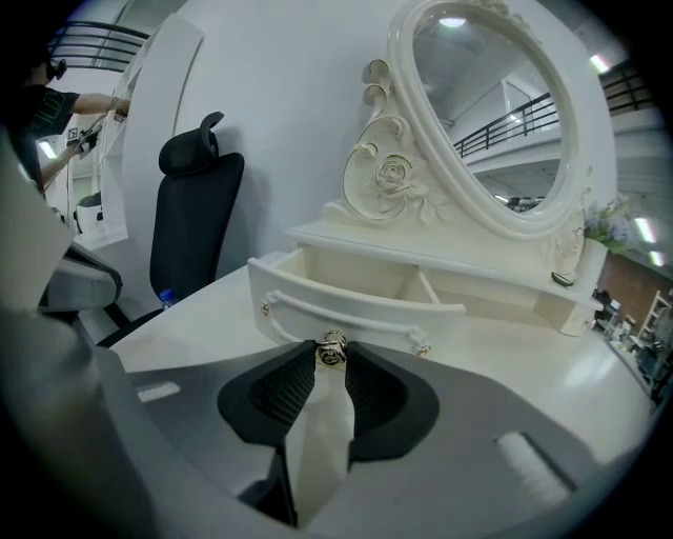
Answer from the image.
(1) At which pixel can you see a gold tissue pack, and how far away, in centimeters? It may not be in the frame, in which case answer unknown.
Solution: unknown
(2) Point to a small metal knob, then give the depth in centimeters. It may not be in the frame, in which case answer unknown.
Solution: (332, 348), 10.3 centimetres
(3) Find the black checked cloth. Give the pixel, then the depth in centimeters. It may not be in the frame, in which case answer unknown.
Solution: unknown
